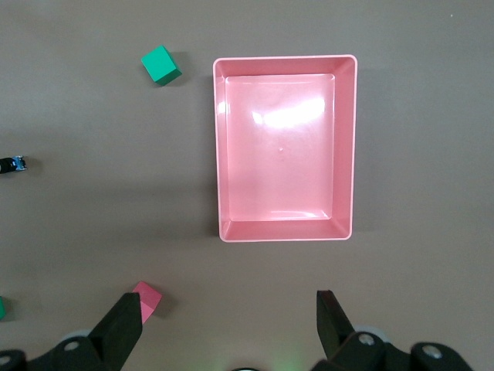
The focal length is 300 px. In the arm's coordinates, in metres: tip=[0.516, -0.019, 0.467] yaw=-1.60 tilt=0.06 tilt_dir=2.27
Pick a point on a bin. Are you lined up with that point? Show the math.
Bin: at (220, 154)
Spot straight below the gripper: (251, 180)
Gap right in the image ≈ -0.053 m
Gap up in the image ≈ 0.058 m
Image right, in the arm's axes = (cos(yaw), sin(yaw)) = (cos(-1.60), sin(-1.60)) = (-0.029, -1.000)
Image up, in the arm's axes = (-sin(yaw), cos(yaw)) = (1.000, -0.029)
Move = gap right · image right + gap up · image up = -0.053 · (-0.029, -1.000) + 0.058 · (1.000, -0.029) = (0.060, 0.051) m
Target = tip + move = (0.516, -0.019) + (0.060, 0.051) = (0.576, 0.032) m
Length of the move = √(0.060² + 0.051²) = 0.079 m
Lined up (within 0.02 m)? 0.079 ≥ 0.02, so no
